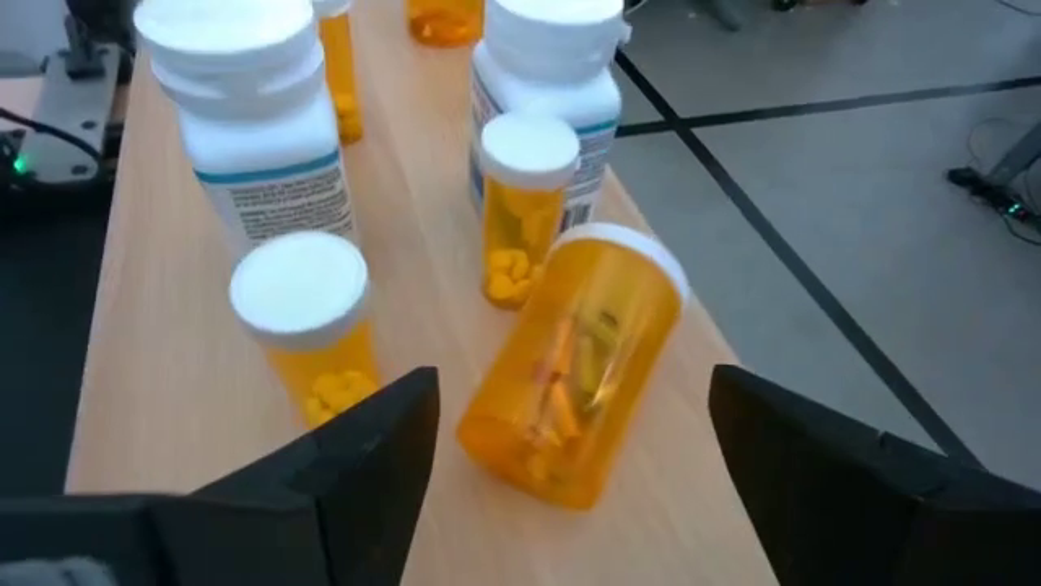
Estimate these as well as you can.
Find the true width of the white cap at column 298, row 290.
Approx. 2.6 centimeters
